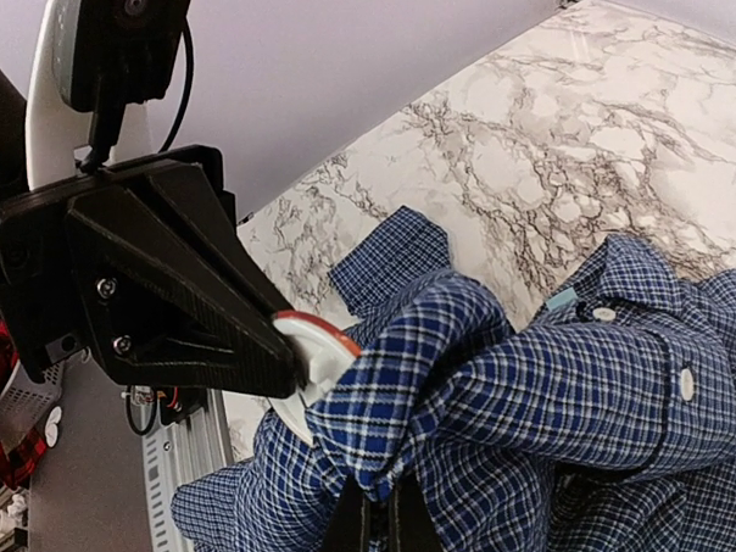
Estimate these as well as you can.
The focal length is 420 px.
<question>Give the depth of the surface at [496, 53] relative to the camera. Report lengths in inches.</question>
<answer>19.8 inches</answer>
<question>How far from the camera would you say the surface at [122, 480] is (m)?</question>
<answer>0.398 metres</answer>
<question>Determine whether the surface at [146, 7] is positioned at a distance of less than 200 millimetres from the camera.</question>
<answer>yes</answer>
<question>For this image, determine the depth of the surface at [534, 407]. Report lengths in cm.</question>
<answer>10.3 centimetres</answer>
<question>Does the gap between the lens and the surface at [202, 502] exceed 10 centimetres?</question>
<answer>yes</answer>
